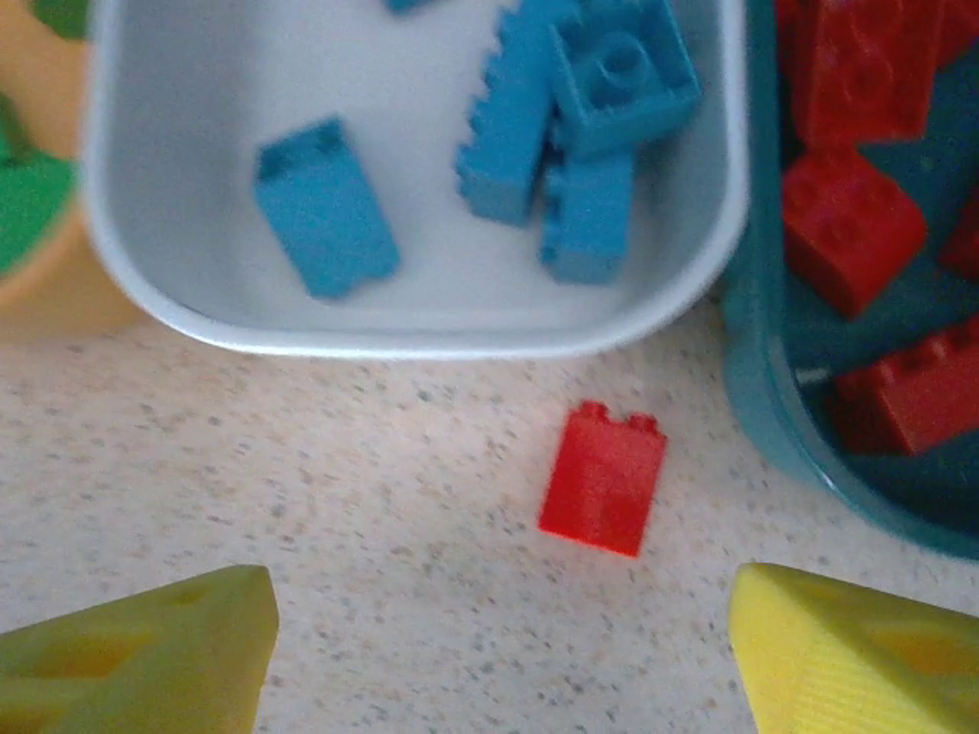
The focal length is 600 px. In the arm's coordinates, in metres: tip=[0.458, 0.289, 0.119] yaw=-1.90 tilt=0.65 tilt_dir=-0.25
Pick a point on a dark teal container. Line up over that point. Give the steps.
Dark teal container: pixel (761, 390)
Going straight down, the gripper lands at: (518, 538)
Offset right in the picture ≈ 0.058 m
Offset up in the picture ≈ 0.037 m
Picture right, in the arm's axes = (cos(yaw), sin(yaw)) = (cos(-1.90), sin(-1.90)) = (-0.323, -0.946)
Picture up, in the arm's axes = (-sin(yaw), cos(yaw)) = (0.946, -0.323)
Move = offset right × picture right + offset up × picture up = 0.058 × (-0.323, -0.946) + 0.037 × (0.946, -0.323) = (0.016, -0.067) m
Target = tip + move = (0.458, 0.289) + (0.016, -0.067) = (0.474, 0.222) m
Distance to move = √(0.016² + (-0.067)²) = 0.069 m
Lined up to begin with (within 0.02 m)? 0.069 ≥ 0.02, so no
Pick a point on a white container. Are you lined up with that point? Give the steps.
White container: pixel (184, 230)
Going straight down, the gripper lands at: (518, 538)
Offset right in the picture ≈ -0.094 m
Offset up in the picture ≈ 0.089 m
Picture right, in the arm's axes = (cos(yaw), sin(yaw)) = (cos(-1.90), sin(-1.90)) = (-0.323, -0.946)
Picture up, in the arm's axes = (-sin(yaw), cos(yaw)) = (0.946, -0.323)
Move = offset right × picture right + offset up × picture up = -0.094 × (-0.323, -0.946) + 0.089 × (0.946, -0.323) = (0.115, 0.060) m
Target = tip + move = (0.458, 0.289) + (0.115, 0.060) = (0.573, 0.349) m
Distance to move = √(0.115² + 0.060²) = 0.130 m
Lined up (within 0.02 m)? 0.130 ≥ 0.02, so no
